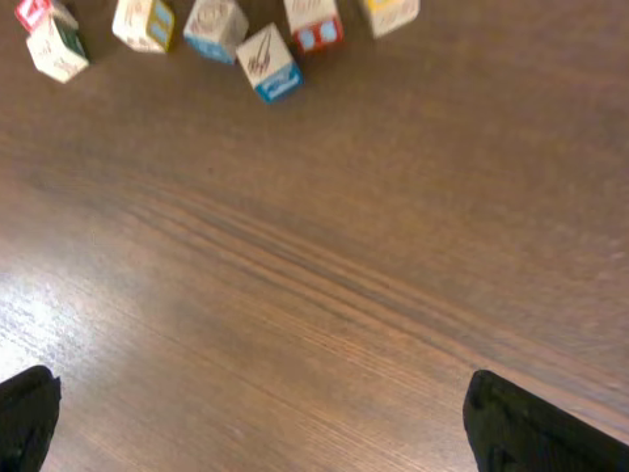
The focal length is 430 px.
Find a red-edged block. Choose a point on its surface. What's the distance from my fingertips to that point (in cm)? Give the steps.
Where the fingertips would meet: pixel (258, 390), depth ~ 9.5 cm
Red-edged block: pixel (323, 33), depth ~ 27.2 cm
Forward = object depth - fingertip depth = 27.2 - 9.5 = 17.7 cm
Right of the fingertips ~ 4.1 cm
Down from the fingertips ~ -16.4 cm
Straight-line distance = sqrt(forward**2 + right**2 + down**2) = sqrt(17.7**2 + 4.1**2 + (-16.4)**2) = 24.5 cm
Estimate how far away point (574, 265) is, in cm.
23.0
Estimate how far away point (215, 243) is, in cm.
30.4
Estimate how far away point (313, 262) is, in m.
0.279
